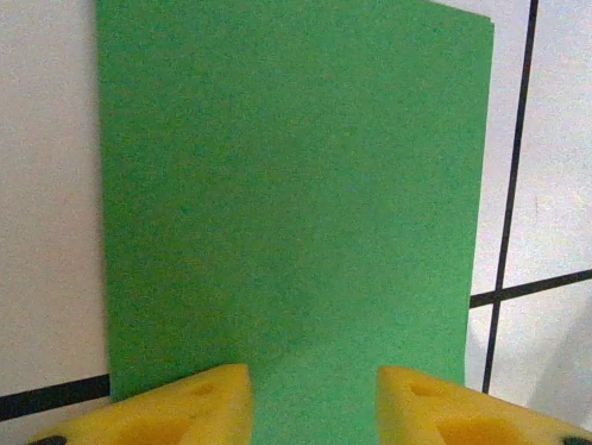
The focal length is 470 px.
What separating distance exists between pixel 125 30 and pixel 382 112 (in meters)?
0.056

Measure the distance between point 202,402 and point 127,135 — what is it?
0.144 ft

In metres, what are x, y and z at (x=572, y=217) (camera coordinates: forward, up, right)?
(0.164, 0.002, 0.098)

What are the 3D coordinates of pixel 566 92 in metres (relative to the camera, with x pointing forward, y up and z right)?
(0.148, 0.042, 0.087)

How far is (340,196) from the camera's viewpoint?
10.1 cm

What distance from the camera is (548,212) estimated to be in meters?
0.153

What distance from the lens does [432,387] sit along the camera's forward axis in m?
0.080

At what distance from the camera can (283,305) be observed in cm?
9.7

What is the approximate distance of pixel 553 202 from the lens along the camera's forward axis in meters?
0.154

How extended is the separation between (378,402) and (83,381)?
0.054 meters

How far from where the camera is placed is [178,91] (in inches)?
3.05

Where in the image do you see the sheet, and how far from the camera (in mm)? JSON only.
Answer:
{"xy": [283, 165], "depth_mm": 91}

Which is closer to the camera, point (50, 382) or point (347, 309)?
point (50, 382)

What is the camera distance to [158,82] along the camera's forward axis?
0.247 ft

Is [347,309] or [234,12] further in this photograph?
[347,309]

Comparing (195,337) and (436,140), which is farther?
(436,140)

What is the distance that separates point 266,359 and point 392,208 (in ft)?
0.147

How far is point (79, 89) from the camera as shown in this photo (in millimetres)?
69
